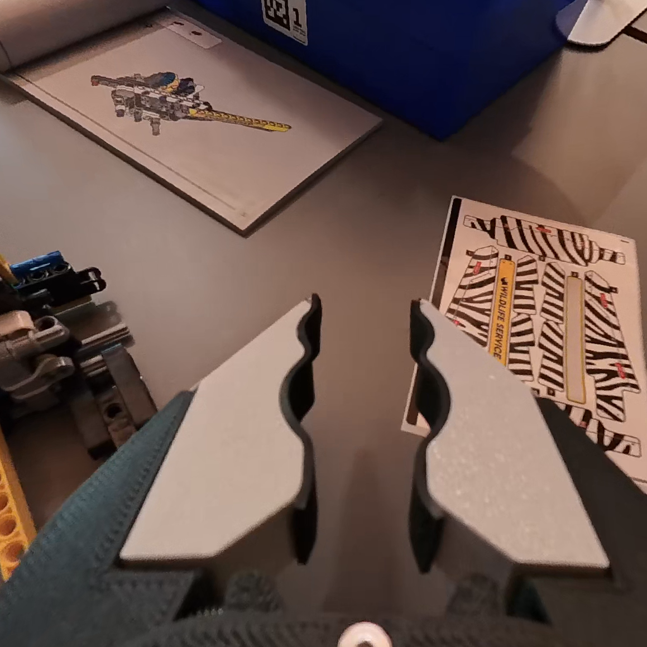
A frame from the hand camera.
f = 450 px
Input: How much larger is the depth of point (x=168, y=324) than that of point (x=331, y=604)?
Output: 6.0 centimeters
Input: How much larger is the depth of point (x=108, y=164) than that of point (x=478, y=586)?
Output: 20.4 centimeters
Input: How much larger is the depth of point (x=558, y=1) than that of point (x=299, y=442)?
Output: 19.8 centimeters
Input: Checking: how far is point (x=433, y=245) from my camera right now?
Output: 23.5 centimeters
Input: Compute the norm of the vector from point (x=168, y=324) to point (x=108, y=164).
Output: 11.2 centimeters
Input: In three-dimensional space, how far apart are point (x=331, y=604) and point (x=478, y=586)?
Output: 10.8 centimeters
